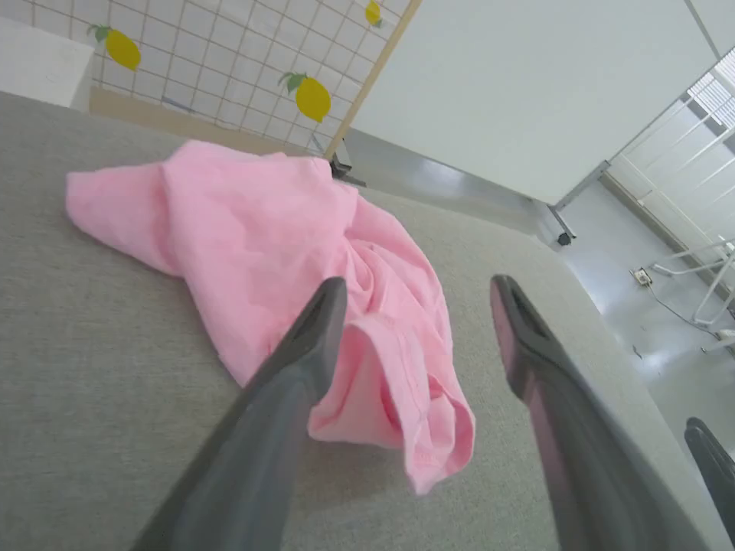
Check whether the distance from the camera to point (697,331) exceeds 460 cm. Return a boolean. False
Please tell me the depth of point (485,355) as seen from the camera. Somewhere near 32.1 cm.
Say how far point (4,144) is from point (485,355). About 35.9 cm apart.
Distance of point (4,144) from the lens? Estimated at 22.3 cm.
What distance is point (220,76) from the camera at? 70.6 cm or so.
